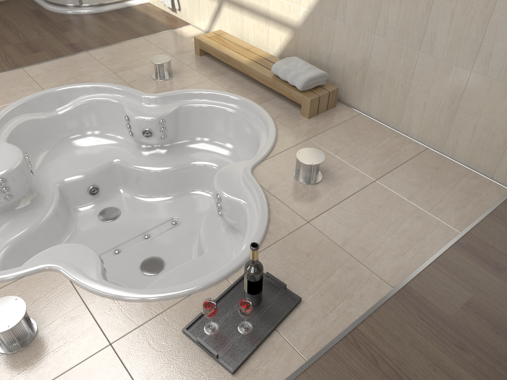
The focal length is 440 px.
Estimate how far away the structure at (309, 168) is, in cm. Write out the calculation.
Opposite edges: (309, 147), (309, 184)
Actual span ~ 19.2 cm
Apparent span = 184 - 147 = 37 px
Distance = focal length * actual span / apparent span = 440 * 19.2 / 37 = 228.3 cm
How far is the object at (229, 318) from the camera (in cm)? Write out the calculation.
Opposite edges: (277, 278), (208, 354)
Actual span ~ 38.7 cm
Apparent span = sqrt((277 - 208)**2 + (354 - 278)**2) = 103 px
Distance = focal length * actual span / apparent span = 440 * 38.7 / 103 = 165.3 cm
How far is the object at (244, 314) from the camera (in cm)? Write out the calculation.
Opposite edges: (245, 297), (245, 334)
Actual span ~ 13.2 cm
Apparent span = 334 - 297 = 37 px
Distance = focal length * actual span / apparent span = 440 * 13.2 / 37 = 157.0 cm
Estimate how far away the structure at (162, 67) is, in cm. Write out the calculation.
Opposite edges: (161, 54), (161, 80)
Actual span ~ 18.7 cm
Apparent span = 80 - 54 = 26 px
Distance = focal length * actual span / apparent span = 440 * 18.7 / 26 = 316.5 cm
